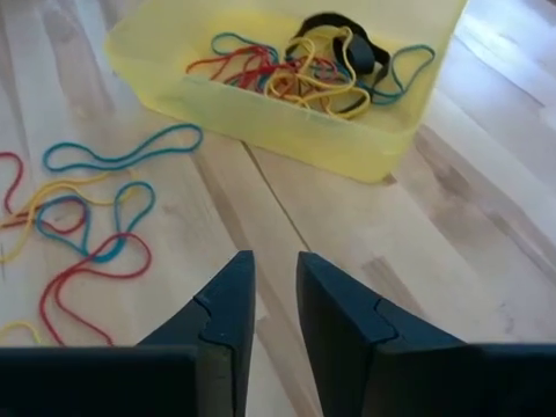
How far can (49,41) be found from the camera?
0.41m

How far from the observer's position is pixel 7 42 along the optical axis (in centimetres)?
41.2

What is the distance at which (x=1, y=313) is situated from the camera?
0.25 m

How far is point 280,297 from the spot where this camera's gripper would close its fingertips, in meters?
0.15

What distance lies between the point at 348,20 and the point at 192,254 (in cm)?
26.9

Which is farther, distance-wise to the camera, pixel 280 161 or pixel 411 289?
pixel 280 161

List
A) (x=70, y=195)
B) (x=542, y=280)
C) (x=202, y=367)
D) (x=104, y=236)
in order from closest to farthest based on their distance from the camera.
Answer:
(x=202, y=367)
(x=542, y=280)
(x=104, y=236)
(x=70, y=195)

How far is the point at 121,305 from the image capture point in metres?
0.25

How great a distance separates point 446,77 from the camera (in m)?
0.35

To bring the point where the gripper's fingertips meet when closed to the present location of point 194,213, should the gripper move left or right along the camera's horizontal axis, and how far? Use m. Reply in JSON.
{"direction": "left", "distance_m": 0.066}

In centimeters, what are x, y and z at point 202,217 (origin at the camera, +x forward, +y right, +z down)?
(28.4, -5.8, 0.7)

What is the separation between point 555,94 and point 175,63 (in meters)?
0.34

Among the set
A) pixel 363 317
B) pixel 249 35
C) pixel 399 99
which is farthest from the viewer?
pixel 249 35

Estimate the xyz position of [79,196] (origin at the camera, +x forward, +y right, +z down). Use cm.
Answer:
(29.9, -16.4, -1.0)

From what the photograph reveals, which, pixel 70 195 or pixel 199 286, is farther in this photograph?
pixel 70 195

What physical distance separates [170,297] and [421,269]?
0.17 metres

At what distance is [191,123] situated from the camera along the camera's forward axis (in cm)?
33.2

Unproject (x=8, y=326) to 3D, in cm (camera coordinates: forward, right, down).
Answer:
(24.7, -18.7, 8.2)

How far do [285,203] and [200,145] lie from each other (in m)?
0.09

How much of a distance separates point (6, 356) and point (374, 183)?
28.1 centimetres

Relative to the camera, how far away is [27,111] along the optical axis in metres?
0.35

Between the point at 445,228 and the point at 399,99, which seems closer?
the point at 445,228

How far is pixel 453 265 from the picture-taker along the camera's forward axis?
0.848ft

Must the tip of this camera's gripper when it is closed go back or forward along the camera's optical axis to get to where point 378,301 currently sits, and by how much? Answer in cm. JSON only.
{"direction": "back", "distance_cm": 3.3}

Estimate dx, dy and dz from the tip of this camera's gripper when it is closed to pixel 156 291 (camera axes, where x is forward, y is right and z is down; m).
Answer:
(0.147, -0.086, 0.040)

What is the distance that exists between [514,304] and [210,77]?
30.3 centimetres

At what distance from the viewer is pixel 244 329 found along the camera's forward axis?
6.9 centimetres
